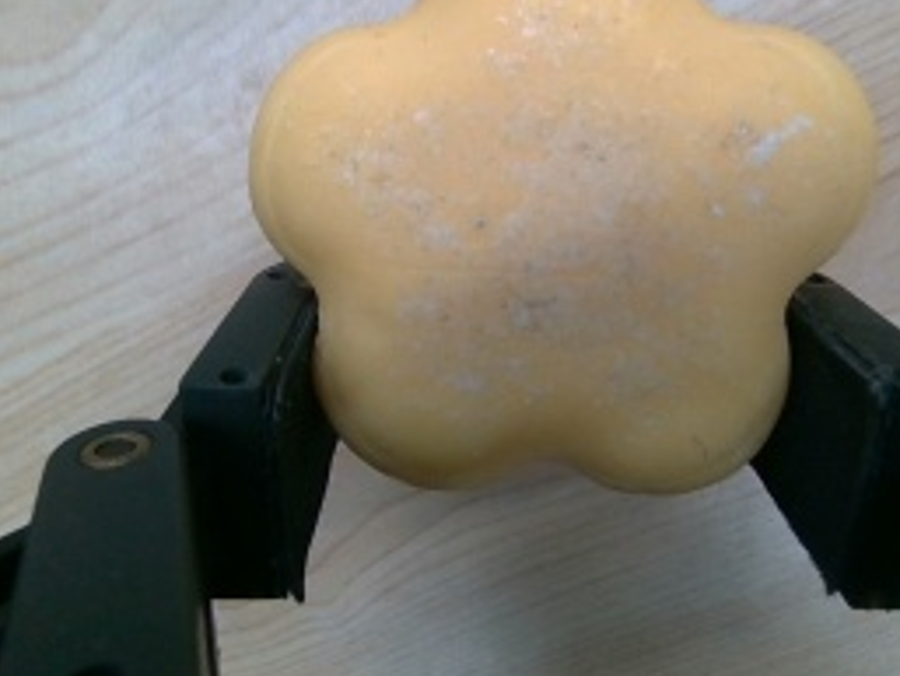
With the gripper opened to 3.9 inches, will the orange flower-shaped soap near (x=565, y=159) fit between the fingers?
Yep.
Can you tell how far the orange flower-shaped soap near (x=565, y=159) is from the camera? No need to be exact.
Approximately 3 inches.
